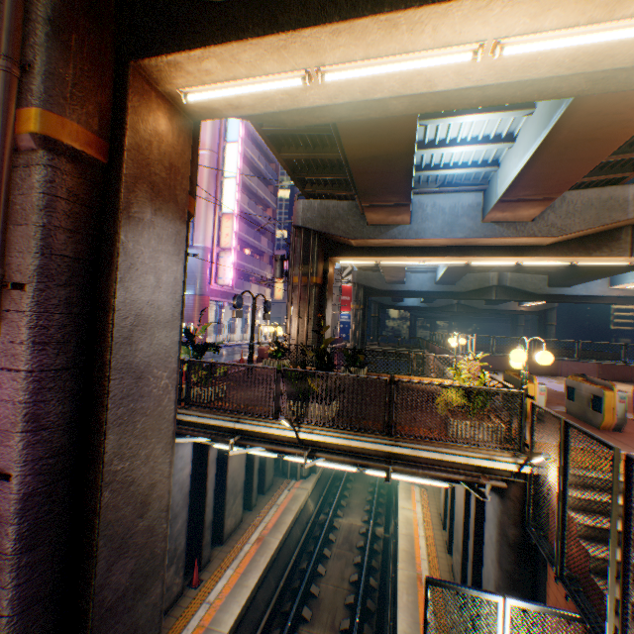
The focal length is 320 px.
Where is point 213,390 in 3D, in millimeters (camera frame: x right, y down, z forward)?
(-2796, 1993, 8562)

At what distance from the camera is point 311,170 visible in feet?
48.2

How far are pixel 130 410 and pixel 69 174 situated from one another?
11.9 feet

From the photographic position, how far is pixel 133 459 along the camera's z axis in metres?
5.30

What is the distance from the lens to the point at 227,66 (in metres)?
4.91

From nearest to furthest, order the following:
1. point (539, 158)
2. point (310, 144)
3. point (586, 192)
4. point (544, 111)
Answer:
point (544, 111)
point (539, 158)
point (310, 144)
point (586, 192)

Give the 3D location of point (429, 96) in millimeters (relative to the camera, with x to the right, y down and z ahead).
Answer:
(2177, -4267, 6137)

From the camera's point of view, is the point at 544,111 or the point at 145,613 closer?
the point at 145,613

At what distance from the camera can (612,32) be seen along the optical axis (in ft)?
12.9

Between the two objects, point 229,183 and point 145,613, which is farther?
point 229,183

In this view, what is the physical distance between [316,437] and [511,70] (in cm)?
733

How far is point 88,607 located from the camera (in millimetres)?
4766

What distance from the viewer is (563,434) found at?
4.79m

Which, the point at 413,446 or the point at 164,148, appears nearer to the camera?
the point at 164,148

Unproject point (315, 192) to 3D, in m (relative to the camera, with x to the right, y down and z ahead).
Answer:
(-0.08, -6.46, 16.48)

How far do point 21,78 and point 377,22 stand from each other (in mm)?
4686

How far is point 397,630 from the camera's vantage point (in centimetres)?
899

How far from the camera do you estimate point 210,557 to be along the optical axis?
11164 mm

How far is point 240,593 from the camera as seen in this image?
9898 millimetres

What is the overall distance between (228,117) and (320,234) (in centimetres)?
1177

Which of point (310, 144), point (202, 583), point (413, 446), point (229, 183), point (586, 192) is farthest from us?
point (229, 183)

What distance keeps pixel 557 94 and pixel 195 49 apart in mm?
6382

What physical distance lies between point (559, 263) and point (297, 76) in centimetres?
1708
